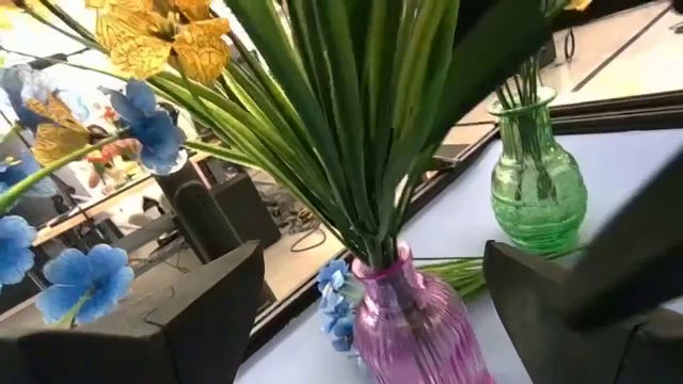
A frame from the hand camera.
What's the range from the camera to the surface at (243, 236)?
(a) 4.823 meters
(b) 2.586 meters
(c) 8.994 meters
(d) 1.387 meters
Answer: (b) 2.586 meters
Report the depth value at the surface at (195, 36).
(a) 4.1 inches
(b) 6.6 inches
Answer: (a) 4.1 inches
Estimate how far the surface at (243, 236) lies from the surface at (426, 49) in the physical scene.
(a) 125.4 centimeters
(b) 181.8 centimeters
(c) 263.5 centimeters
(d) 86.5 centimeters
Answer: (c) 263.5 centimeters
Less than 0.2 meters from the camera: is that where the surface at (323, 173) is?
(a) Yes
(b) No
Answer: (a) Yes
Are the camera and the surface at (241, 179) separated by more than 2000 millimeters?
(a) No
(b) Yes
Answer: (b) Yes
